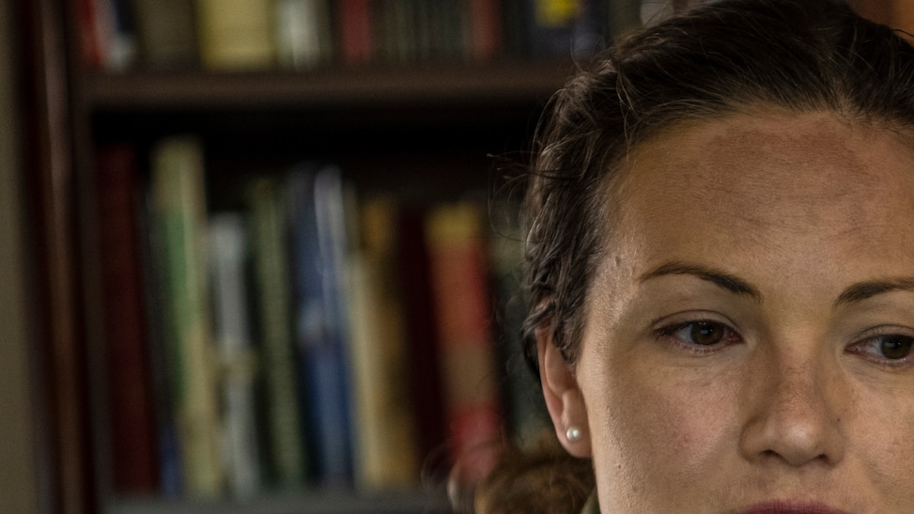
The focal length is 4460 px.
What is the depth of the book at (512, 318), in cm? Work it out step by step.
Edges: (498, 197), (530, 439)
True size ≈ 11.3 cm
Apparent size = √((530 − 498)² + (439 − 197)²) = 244 px
Depth = focal length × true size ÷ apparent size = 4460 × 11.3 ÷ 244 = 206.5 cm
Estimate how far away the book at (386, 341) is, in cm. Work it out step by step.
Edges: (370, 198), (388, 488)
True size ≈ 13.4 cm
Apparent size = √((388 − 370)² + (488 − 198)²) = 291 px
Depth = focal length × true size ÷ apparent size = 4460 × 13.4 ÷ 291 = 205.4 cm
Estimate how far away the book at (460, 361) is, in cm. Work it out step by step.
Edges: (451, 204), (481, 479)
True size ≈ 12.8 cm
Apparent size = √((481 − 451)² + (479 − 204)²) = 277 px
Depth = focal length × true size ÷ apparent size = 4460 × 12.8 ÷ 277 = 206.1 cm
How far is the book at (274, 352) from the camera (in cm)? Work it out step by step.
Edges: (262, 178), (289, 490)
True size ≈ 14.4 cm
Apparent size = √((289 − 262)² + (490 − 178)²) = 313 px
Depth = focal length × true size ÷ apparent size = 4460 × 14.4 ÷ 313 = 205.2 cm
